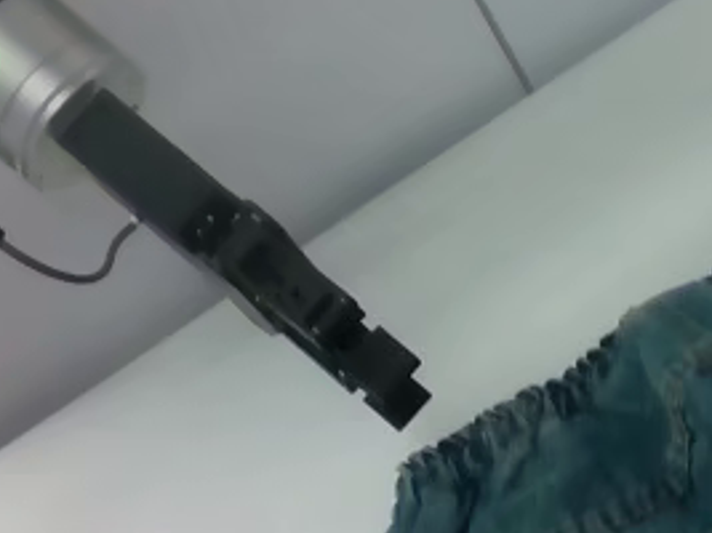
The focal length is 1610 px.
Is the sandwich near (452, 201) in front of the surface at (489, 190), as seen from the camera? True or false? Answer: I can't tell, because I don't see any sandwich.
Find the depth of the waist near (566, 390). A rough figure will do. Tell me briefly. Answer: Somewhere near 22 inches.
